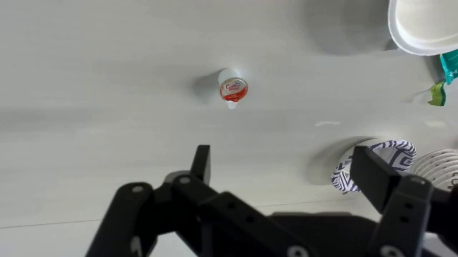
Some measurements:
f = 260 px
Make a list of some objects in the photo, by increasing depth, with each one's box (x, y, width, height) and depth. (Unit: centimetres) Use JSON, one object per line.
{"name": "white bowl", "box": [388, 0, 70, 56], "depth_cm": 27.9}
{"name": "stacked white cup lid", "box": [388, 0, 70, 56], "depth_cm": 29.0}
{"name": "patterned paper bowl", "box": [331, 138, 85, 54], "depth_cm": 45.0}
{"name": "stacked white cup lid", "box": [412, 149, 46, 42], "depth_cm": 49.0}

